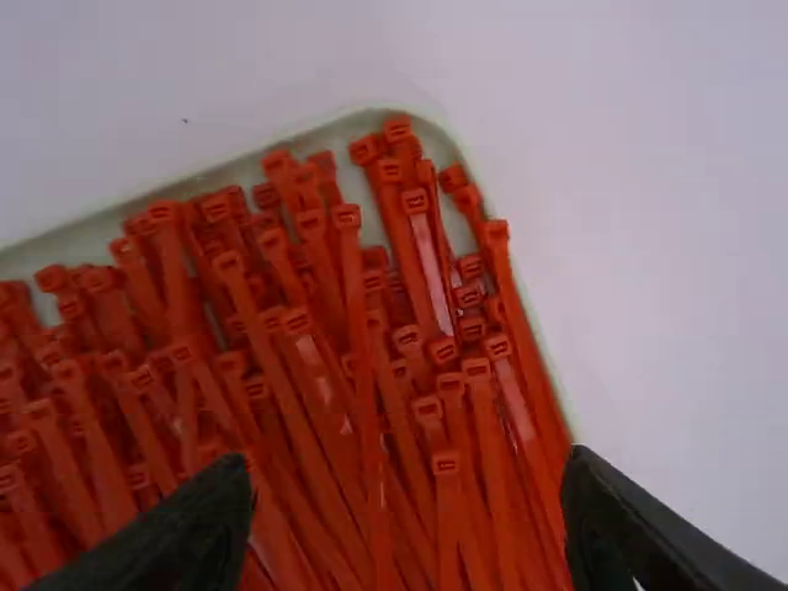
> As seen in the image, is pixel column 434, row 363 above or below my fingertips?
In the image, pixel column 434, row 363 is above the fingertips.
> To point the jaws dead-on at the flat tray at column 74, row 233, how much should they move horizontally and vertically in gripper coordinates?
Go 11.4 centimetres left and 2.1 centimetres up.
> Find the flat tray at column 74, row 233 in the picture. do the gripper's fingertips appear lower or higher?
In the picture, the gripper's fingertips appear lower than the flat tray at column 74, row 233.
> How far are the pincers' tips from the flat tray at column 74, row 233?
Something like 14.6 centimetres.
